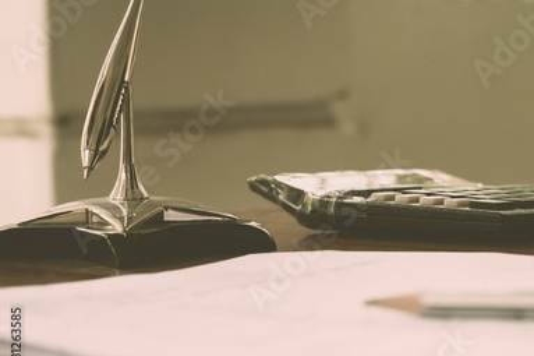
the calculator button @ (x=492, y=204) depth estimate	18.4 in.
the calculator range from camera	18.7 in.
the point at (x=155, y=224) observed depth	16.9 in.
